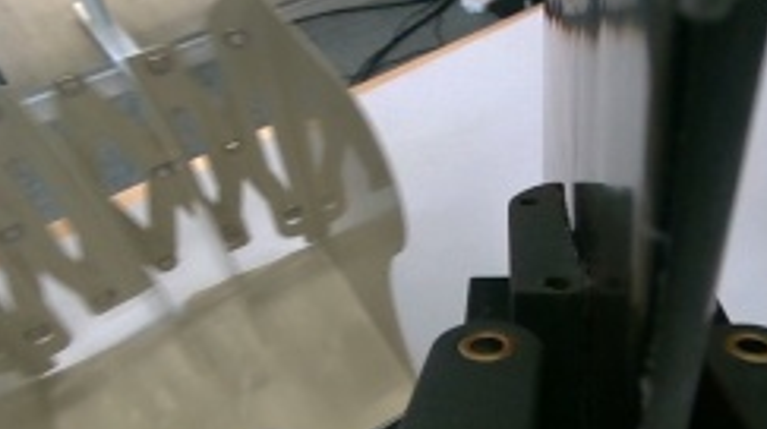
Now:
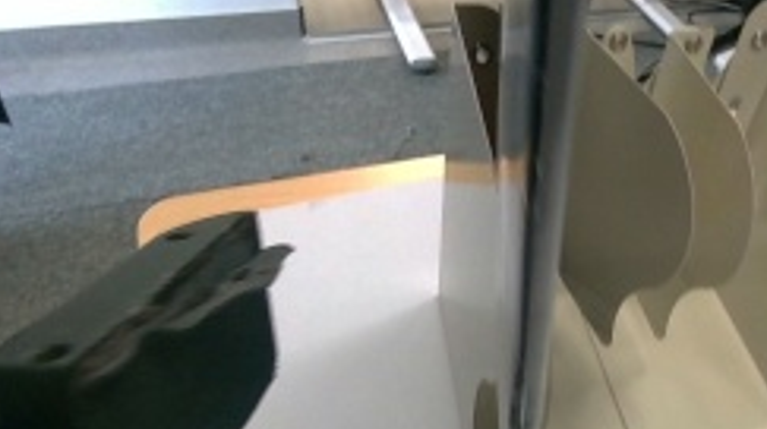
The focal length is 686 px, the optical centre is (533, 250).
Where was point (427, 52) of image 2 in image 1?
hidden
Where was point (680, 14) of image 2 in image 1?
out of view
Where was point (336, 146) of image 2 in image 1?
hidden
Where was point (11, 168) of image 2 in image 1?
out of view
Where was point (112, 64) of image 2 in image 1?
out of view
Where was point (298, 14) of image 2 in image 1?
out of view
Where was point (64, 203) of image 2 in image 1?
out of view
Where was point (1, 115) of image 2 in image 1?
out of view
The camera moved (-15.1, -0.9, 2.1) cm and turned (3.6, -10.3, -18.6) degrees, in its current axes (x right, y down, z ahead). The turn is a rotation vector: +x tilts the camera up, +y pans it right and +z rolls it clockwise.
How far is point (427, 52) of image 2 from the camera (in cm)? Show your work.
Same point in image 1: hidden, so can't triangulate
Estimated depth ≈ 167.9 cm
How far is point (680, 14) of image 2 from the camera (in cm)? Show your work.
Same point in image 1: out of view, so can't triangulate
Estimated depth ≈ 206.6 cm
